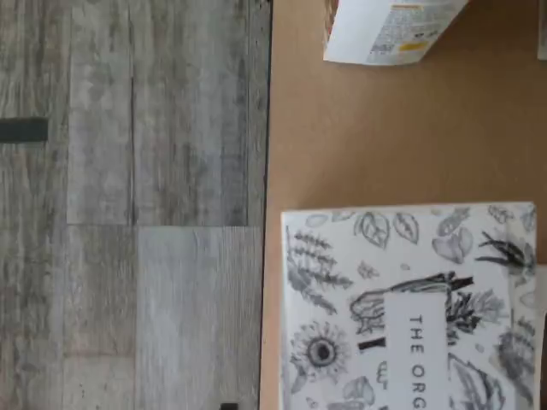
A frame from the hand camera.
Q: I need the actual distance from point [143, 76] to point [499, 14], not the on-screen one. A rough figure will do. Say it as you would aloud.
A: Two hundred forty-eight millimetres
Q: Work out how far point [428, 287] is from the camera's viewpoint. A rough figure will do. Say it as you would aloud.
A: One hundred twenty-six millimetres
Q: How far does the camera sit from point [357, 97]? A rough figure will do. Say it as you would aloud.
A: Three hundred thirteen millimetres
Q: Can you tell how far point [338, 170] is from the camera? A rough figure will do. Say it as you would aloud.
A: Three hundred twelve millimetres
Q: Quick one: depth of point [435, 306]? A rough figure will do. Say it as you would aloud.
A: One hundred twenty-five millimetres
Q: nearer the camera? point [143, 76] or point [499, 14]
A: Point [499, 14]
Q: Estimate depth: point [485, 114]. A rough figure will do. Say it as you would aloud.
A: Three hundred eleven millimetres
